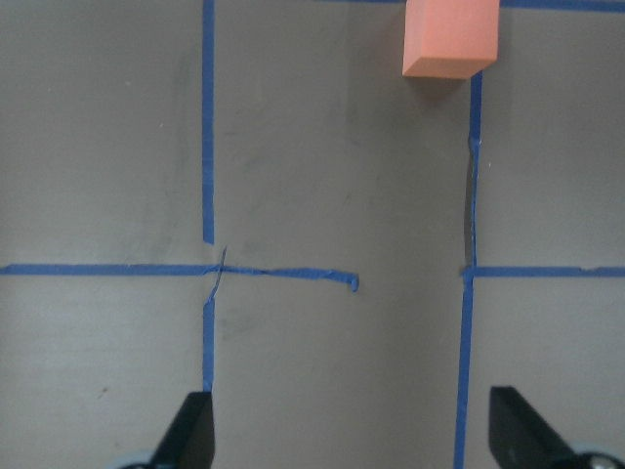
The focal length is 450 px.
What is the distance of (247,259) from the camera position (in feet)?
1.340

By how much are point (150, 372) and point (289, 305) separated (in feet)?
0.461

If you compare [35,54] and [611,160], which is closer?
[35,54]

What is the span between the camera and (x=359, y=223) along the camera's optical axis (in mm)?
411

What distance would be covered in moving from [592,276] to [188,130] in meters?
0.395

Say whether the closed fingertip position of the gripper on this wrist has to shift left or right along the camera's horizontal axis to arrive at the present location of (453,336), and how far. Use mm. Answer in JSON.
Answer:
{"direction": "right", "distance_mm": 119}

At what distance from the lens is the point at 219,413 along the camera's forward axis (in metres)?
0.420

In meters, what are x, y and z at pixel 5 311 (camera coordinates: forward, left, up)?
(0.401, 0.274, -0.066)

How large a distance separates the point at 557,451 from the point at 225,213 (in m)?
0.333

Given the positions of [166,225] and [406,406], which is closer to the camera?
[166,225]

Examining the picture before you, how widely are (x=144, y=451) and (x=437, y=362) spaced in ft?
0.937

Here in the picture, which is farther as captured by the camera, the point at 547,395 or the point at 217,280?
the point at 547,395

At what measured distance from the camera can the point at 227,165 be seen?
400 mm

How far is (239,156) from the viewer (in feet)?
1.311

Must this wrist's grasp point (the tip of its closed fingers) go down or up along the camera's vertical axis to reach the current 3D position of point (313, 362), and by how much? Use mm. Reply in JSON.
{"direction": "down", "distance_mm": 59}

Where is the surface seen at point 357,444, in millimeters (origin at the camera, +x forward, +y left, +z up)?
(429, -42, -197)

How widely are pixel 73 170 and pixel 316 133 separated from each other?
8.43 inches

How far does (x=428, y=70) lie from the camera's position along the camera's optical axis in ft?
1.247

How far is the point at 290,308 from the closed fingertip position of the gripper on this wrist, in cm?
25.6

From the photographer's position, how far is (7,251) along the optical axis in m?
0.396

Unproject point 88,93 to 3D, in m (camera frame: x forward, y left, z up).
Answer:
(0.388, 0.193, 0.123)

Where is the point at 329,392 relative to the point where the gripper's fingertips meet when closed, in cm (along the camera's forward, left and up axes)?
(26.3, -0.3, -8.8)

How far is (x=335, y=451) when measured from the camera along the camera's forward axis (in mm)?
429

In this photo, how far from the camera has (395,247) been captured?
41.4 cm

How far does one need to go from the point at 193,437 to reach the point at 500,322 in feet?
1.208
